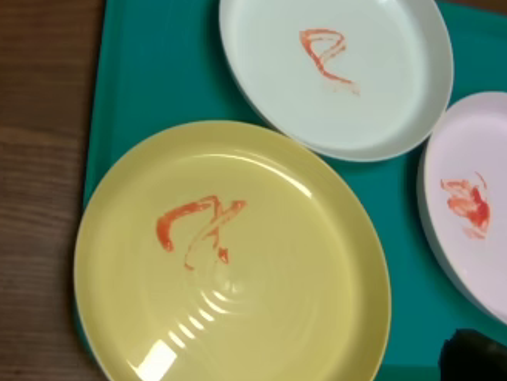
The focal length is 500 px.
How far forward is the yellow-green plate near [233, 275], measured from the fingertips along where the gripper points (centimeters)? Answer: 16.7 cm
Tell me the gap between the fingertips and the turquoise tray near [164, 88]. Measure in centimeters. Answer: 25.7 cm
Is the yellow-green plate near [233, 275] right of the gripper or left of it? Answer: Right
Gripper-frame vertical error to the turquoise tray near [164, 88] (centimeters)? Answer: 2.4 cm down
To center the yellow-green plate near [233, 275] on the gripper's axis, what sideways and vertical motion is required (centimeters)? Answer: 1.9 cm right; 11.0 cm down
